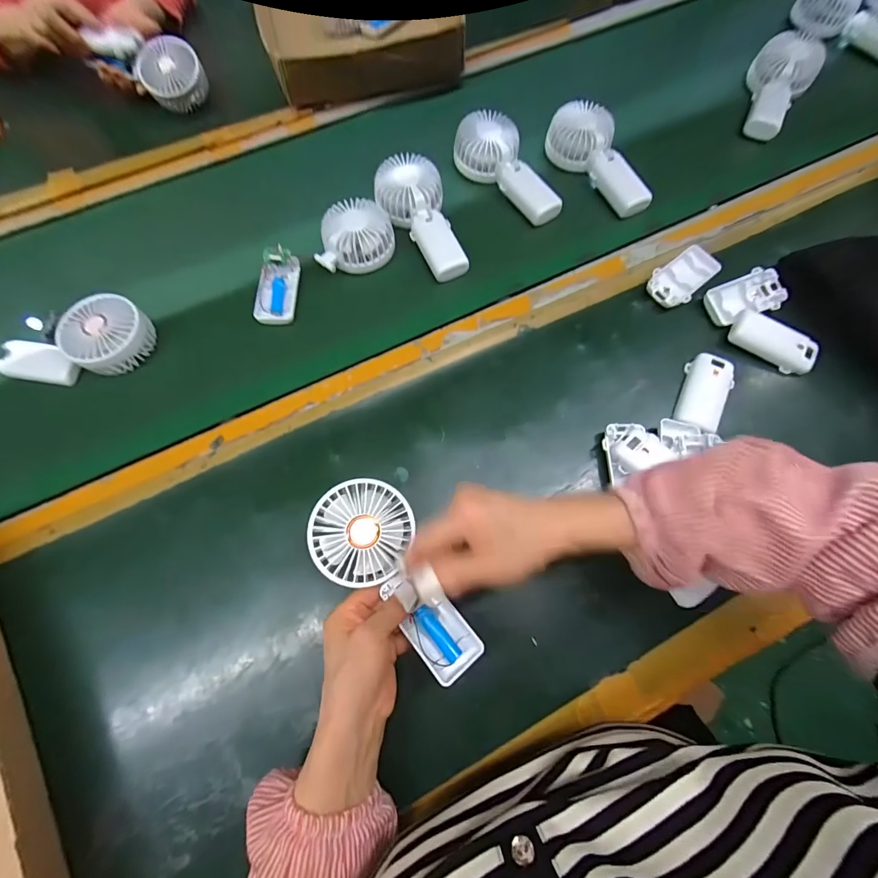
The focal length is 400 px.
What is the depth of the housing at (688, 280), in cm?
48.4
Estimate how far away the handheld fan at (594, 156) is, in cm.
53.7
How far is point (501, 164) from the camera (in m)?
0.506
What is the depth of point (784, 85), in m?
0.573
